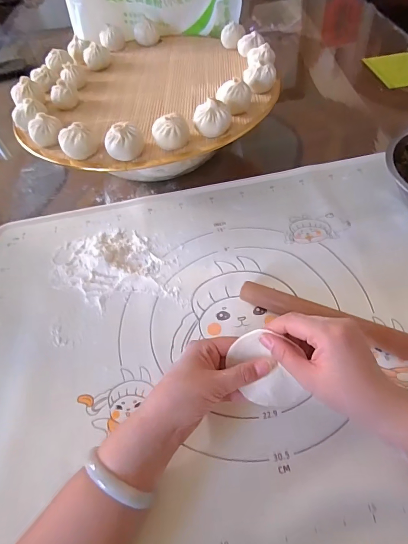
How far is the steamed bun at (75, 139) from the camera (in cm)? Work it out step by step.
Edges: (67, 126), (88, 158)
Actual span ≈ 4.8 cm
Span in pixels = √((88 − 67)² + (158 − 126)²) = 38 px
Focal length ≈ 340 px
Depth = focal length × actual span ÷ span in pixels = 340 × 4.8 ÷ 38 = 42.9 cm
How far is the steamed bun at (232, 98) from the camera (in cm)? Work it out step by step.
Edges: (222, 84), (248, 110)
Actual span ≈ 4.9 cm
Span in pixels = √((248 − 222)² + (110 − 84)²) = 37 px
Depth = focal length × actual span ÷ span in pixels = 340 × 4.9 ÷ 37 = 45.0 cm
